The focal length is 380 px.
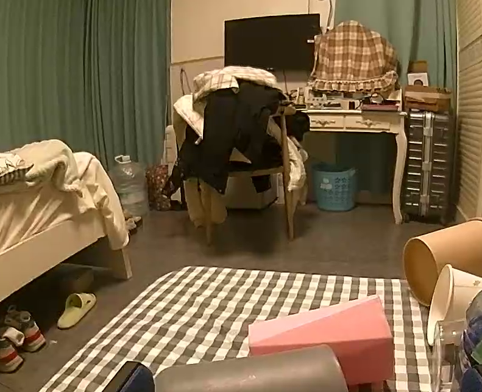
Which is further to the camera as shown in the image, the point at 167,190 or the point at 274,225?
the point at 274,225

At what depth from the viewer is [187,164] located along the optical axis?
1973 mm

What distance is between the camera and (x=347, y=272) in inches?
64.19

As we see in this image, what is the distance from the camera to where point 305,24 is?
2.620 m

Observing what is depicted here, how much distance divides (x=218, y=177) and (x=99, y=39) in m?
2.578

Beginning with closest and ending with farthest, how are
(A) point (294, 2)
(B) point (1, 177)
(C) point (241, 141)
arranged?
(B) point (1, 177)
(C) point (241, 141)
(A) point (294, 2)

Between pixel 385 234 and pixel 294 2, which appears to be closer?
pixel 385 234

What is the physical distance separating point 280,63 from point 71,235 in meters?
2.025

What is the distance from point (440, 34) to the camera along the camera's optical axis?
228.0 centimetres

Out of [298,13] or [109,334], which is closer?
[109,334]

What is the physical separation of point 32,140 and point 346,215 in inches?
104.49

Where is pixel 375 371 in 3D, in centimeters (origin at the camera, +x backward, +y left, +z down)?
(-22.5, -9.1, 12.0)

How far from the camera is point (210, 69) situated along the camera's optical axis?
3036 millimetres

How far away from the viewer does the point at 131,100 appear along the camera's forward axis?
3430 mm

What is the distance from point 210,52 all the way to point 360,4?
1253 mm

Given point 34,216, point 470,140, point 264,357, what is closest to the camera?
point 264,357

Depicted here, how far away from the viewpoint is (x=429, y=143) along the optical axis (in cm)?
210.8

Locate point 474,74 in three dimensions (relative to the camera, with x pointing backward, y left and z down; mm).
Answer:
(-1861, -1341, -796)

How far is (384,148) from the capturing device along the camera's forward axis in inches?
98.46

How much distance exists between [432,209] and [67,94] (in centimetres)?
329.1

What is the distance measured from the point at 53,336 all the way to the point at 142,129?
2.465m

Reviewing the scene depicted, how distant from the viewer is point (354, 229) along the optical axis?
7.296ft

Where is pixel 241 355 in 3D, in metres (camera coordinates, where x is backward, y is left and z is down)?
(-0.300, 0.003, 0.134)
